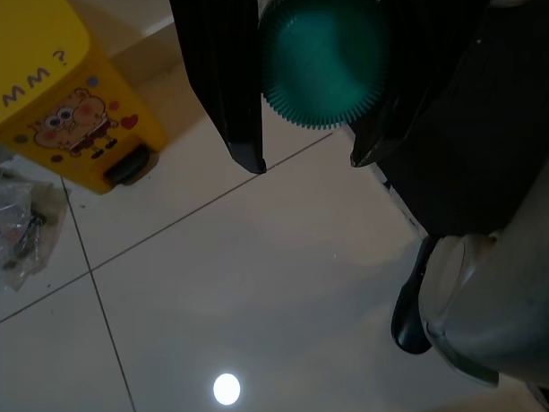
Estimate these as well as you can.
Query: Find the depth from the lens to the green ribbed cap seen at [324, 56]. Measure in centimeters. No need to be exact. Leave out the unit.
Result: 8
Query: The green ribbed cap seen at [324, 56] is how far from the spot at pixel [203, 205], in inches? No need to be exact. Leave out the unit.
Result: 24
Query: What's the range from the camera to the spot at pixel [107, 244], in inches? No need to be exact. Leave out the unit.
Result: 27
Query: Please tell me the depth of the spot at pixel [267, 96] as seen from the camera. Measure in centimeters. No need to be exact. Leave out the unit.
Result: 8
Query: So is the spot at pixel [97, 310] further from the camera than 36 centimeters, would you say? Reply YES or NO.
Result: YES
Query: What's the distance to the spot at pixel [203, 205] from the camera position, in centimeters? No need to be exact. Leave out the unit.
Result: 67
